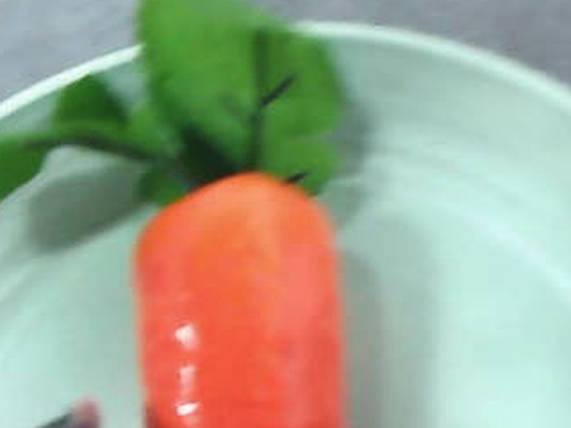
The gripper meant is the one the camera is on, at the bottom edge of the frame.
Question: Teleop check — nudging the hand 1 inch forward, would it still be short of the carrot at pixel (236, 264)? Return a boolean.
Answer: false

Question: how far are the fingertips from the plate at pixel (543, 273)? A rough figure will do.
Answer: 3 inches

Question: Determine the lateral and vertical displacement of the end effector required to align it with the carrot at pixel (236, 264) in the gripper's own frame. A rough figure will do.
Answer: 1 inch to the left, 1 inch up

